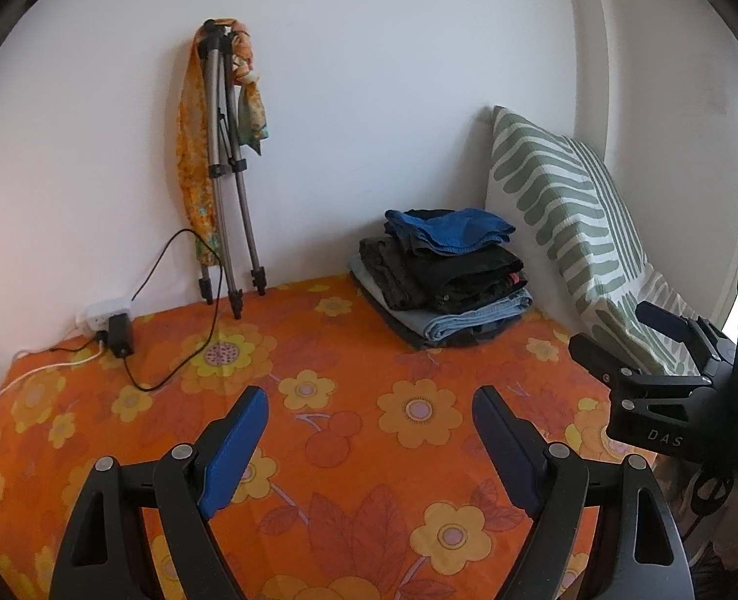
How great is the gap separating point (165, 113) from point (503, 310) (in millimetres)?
655

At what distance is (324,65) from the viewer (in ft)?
1.365

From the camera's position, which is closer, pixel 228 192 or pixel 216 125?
pixel 216 125

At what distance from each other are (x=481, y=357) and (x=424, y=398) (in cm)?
12.6

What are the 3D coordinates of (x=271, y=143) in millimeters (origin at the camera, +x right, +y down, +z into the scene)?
(-168, -270, 454)

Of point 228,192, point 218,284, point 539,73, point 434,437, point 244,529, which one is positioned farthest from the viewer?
point 539,73

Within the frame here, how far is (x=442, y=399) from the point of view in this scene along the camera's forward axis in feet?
1.137

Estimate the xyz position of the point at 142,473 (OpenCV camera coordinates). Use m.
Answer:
(-0.066, 0.050, 0.059)

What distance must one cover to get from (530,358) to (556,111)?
32.38 inches

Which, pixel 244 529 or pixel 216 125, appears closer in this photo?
pixel 244 529

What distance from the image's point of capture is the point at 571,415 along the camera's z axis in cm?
30.9

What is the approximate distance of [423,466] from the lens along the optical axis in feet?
0.870

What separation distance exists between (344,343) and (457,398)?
0.179 meters

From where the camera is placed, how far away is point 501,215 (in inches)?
24.23

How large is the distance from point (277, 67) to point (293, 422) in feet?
1.773

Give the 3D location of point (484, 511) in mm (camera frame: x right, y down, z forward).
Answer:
(107, 195, 215)

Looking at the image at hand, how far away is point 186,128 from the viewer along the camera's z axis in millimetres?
348

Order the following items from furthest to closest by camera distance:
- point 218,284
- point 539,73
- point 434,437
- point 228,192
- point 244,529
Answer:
point 539,73 > point 218,284 > point 228,192 > point 434,437 > point 244,529

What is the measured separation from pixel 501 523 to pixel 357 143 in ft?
2.009

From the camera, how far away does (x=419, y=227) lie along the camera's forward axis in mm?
445

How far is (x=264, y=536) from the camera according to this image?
0.624ft

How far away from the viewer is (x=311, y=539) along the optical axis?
19.4 cm

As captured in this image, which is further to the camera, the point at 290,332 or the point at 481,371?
the point at 290,332
